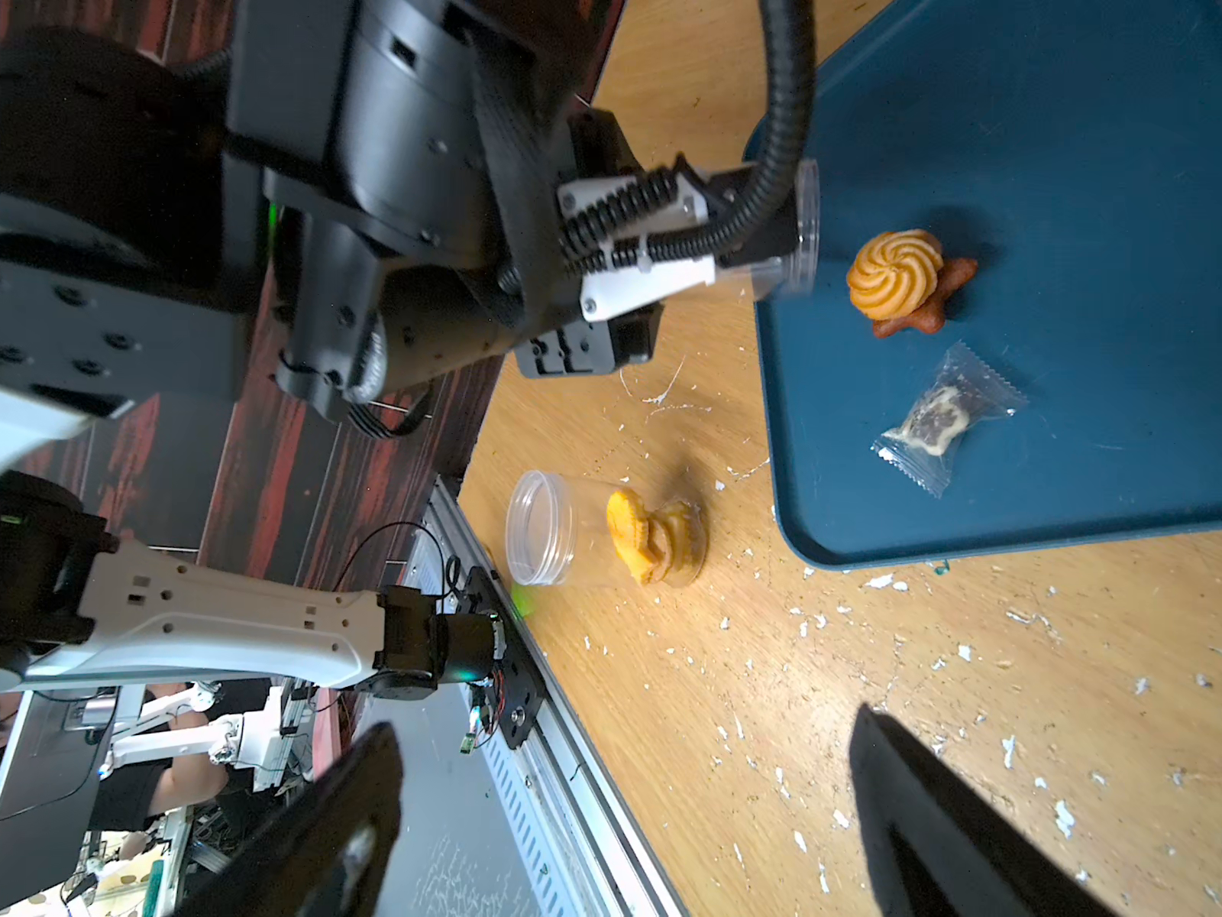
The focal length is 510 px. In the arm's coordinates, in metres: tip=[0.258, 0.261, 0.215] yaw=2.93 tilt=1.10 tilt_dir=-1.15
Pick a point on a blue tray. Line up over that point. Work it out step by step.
Blue tray: pixel (1148, 200)
Spot straight below the gripper: (984, 694)
Offset right in the image: about 0.097 m
Offset up in the image: about 0.179 m
Image right, in the arm's axes = (cos(yaw), sin(yaw)) = (cos(2.93), sin(2.93)) = (-0.978, 0.210)
Image up, in the arm's axes = (-sin(yaw), cos(yaw)) = (-0.210, -0.978)
Move = offset right * image right + offset up * image up = 0.097 * (-0.978, 0.210) + 0.179 * (-0.210, -0.978) = (-0.132, -0.155) m
New position = tip + move = (0.258, 0.261) + (-0.132, -0.155) = (0.126, 0.106) m
Distance to move = sqrt((-0.132)^2 + (-0.155)^2) = 0.204 m
Lined up to begin with (within 0.02 m)? 0.204 >= 0.02, so no
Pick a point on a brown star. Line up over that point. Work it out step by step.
Brown star: pixel (949, 288)
Spot straight below the gripper: (984, 694)
Offset right in the image: about 0.027 m, ignoring height (the point only appears left of the landing spot because of the viewpoint)
Offset up in the image: about 0.170 m
Image right, in the arm's axes = (cos(yaw), sin(yaw)) = (cos(2.93), sin(2.93)) = (-0.978, 0.210)
Image up, in the arm's axes = (-sin(yaw), cos(yaw)) = (-0.210, -0.978)
Move = offset right * image right + offset up * image up = 0.027 * (-0.978, 0.210) + 0.170 * (-0.210, -0.978) = (-0.062, -0.161) m
New position = tip + move = (0.258, 0.261) + (-0.062, -0.161) = (0.196, 0.100) m
Distance to move = sqrt((-0.062)^2 + (-0.161)^2) = 0.173 m
Lined up to begin with (within 0.02 m)? 0.173 >= 0.02, so no
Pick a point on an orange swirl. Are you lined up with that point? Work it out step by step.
Orange swirl: pixel (896, 269)
Spot straight below the gripper: (984, 694)
Offset right in the image: about 0.014 m, ignoring height (the point only appears left of the landing spot because of the viewpoint)
Offset up in the image: about 0.172 m
Image right, in the arm's axes = (cos(yaw), sin(yaw)) = (cos(2.93), sin(2.93)) = (-0.978, 0.210)
Image up, in the arm's axes = (-sin(yaw), cos(yaw)) = (-0.210, -0.978)
Move = offset right * image right + offset up * image up = 0.014 * (-0.978, 0.210) + 0.172 * (-0.210, -0.978) = (-0.050, -0.165) m
New position = tip + move = (0.258, 0.261) + (-0.050, -0.165) = (0.208, 0.096) m
Distance to move = sqrt((-0.050)^2 + (-0.165)^2) = 0.172 m
Lined up (within 0.02 m)? 0.172 >= 0.02, so no
